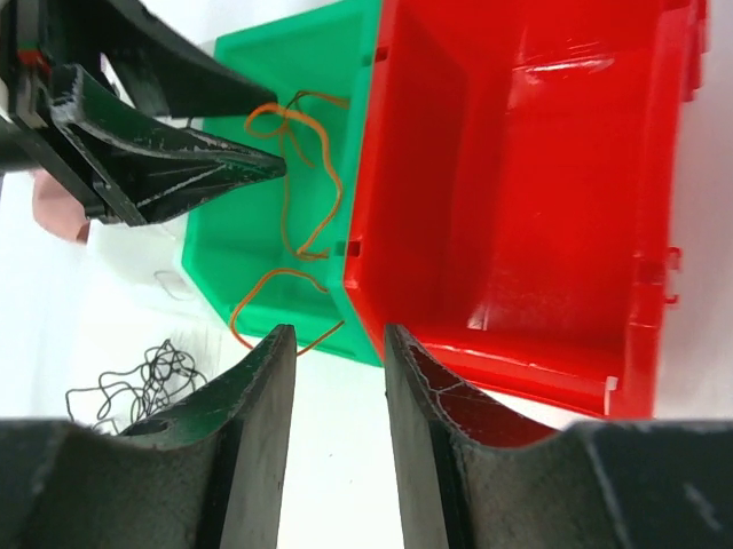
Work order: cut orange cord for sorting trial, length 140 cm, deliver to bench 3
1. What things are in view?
A red bin, a green bin, orange cord, a dark tangle of string or wire, and black gripper fingers
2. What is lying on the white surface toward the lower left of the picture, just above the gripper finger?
It is a loose tangle of thin, dark string or wire.
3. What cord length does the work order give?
140 cm
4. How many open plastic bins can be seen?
Two
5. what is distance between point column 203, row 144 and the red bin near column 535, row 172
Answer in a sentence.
It's about 16.4 cm.
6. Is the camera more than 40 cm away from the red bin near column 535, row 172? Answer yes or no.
no
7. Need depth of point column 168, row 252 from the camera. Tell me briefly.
Close to 39.1 cm.
